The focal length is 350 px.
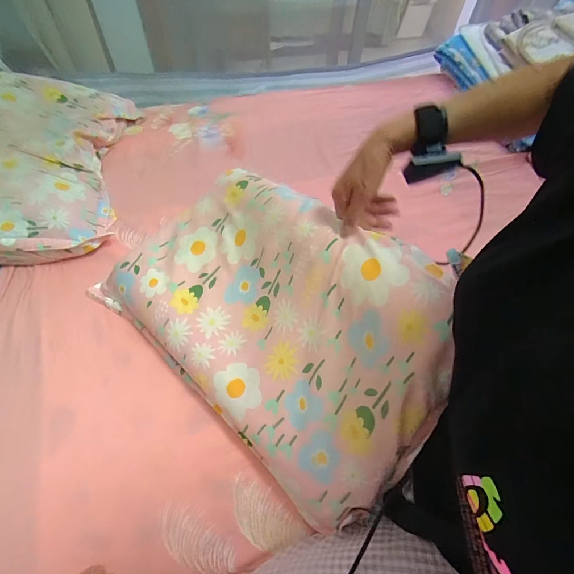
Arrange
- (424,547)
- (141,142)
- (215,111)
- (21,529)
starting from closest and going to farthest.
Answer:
(424,547), (21,529), (141,142), (215,111)

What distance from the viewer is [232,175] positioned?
69.8 cm

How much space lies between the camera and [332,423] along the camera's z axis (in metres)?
0.462

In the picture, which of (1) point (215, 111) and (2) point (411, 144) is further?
(1) point (215, 111)

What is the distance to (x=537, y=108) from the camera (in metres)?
0.403

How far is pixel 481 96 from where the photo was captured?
0.404 metres

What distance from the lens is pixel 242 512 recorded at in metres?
0.508

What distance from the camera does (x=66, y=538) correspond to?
475mm

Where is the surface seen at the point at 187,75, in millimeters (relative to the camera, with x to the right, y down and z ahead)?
(-320, -683, 1119)

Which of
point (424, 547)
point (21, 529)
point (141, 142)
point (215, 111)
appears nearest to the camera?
point (424, 547)

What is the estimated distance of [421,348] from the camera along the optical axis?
0.389 metres

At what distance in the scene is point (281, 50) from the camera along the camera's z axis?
2.334 m

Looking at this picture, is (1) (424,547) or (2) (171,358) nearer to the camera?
(1) (424,547)

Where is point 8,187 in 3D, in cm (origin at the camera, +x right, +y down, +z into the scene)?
(-56.1, -20.1, 69.9)

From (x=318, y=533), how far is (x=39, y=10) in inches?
62.06

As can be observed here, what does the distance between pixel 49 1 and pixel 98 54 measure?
0.182 meters

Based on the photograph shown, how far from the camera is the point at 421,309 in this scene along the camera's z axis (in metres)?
0.407

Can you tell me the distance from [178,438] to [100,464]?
0.115 meters

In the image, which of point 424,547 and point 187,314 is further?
point 187,314

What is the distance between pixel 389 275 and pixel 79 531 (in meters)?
0.547

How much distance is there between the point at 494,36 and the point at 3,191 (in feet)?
4.908

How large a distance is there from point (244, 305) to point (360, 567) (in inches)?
14.67

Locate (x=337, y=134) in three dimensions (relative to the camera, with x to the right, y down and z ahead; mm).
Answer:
(155, -462, 1054)
